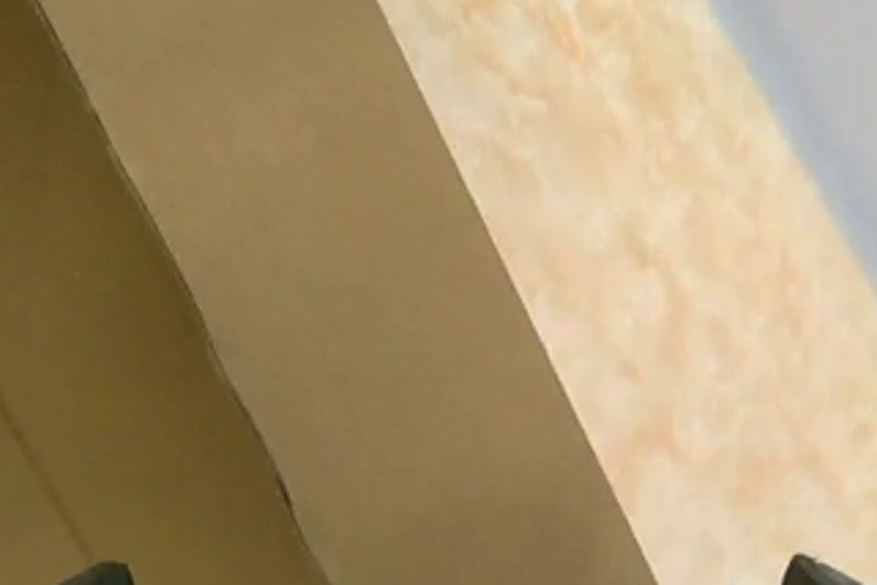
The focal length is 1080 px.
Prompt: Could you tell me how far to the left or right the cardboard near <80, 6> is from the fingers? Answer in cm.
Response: left: 4.8 cm

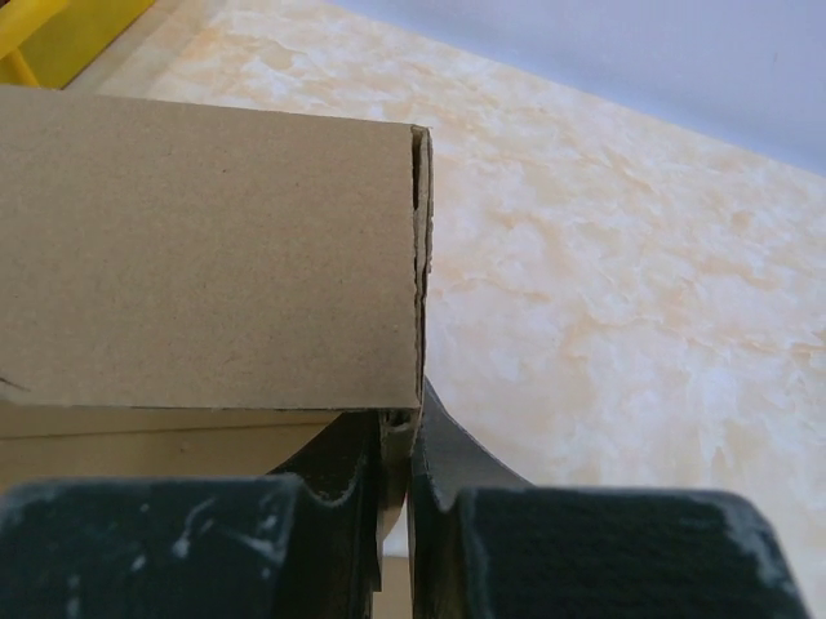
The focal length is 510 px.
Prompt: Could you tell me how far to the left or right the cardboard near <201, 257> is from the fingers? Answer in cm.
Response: left: 3.0 cm

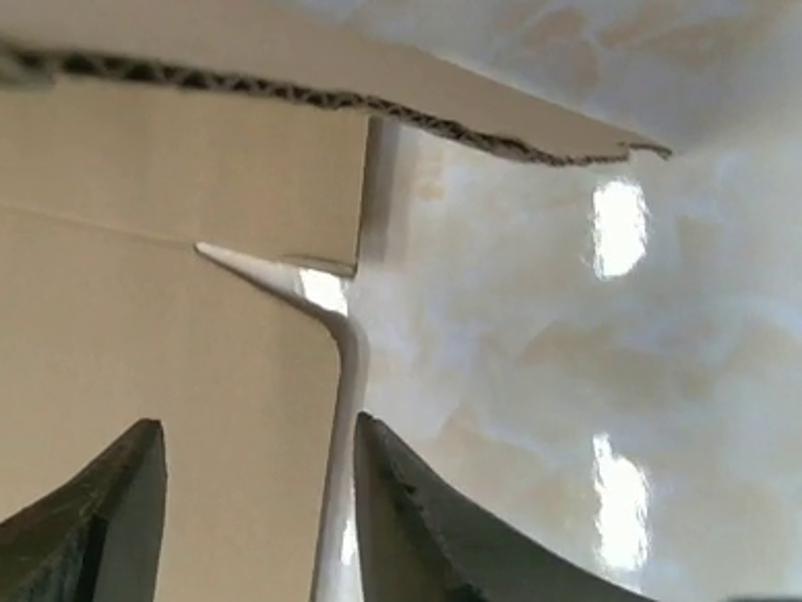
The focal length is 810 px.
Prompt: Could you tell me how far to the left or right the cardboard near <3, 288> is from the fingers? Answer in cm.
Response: left: 9.7 cm

